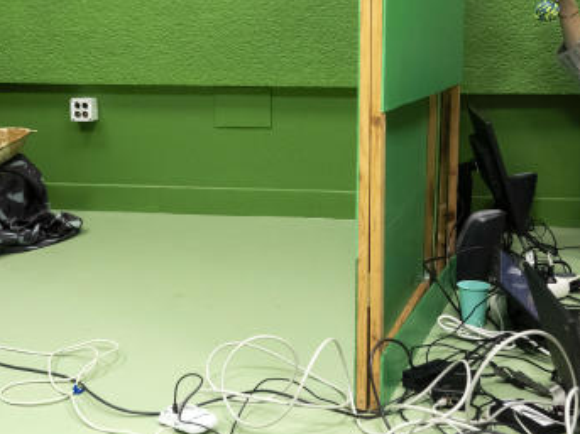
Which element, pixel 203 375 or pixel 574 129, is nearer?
pixel 203 375

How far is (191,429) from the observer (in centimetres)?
157

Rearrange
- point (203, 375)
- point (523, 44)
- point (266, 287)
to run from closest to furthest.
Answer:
point (203, 375), point (266, 287), point (523, 44)

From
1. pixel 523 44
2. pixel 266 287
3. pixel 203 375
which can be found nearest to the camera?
pixel 203 375

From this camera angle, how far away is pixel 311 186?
3.16 meters

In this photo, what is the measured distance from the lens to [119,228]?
9.85 ft

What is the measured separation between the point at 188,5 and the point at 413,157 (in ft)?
4.46

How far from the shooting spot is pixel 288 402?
168cm

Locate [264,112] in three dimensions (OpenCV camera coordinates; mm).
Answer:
(-99, -398, 3107)

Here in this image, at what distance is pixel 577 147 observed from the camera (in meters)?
3.05

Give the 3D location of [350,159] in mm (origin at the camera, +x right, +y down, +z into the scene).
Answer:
(221, -219, 3097)

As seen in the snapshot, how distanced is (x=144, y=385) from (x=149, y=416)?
131 millimetres

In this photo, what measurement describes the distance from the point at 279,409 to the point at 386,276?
1.10 ft

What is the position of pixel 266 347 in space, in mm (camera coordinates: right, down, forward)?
(-58, 291, 1952)

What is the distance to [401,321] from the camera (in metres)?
1.89

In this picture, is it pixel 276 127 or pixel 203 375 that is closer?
pixel 203 375

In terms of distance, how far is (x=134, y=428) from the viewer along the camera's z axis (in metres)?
1.59

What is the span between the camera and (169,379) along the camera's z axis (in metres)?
1.79

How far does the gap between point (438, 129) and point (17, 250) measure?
141cm

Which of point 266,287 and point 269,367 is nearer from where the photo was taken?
point 269,367

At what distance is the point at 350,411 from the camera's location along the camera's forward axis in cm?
165

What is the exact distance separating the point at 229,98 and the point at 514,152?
1.07 m

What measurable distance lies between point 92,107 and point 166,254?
0.80 metres
